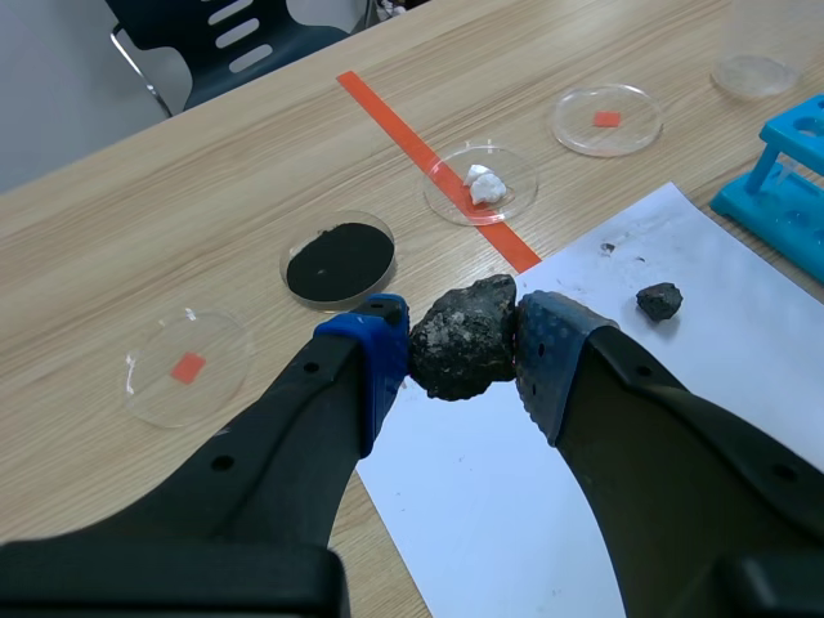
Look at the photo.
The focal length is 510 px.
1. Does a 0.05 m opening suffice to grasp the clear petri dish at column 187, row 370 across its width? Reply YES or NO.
NO
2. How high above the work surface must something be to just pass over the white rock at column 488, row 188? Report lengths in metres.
0.016 m
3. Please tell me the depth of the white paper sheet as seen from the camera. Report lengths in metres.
0.275 m
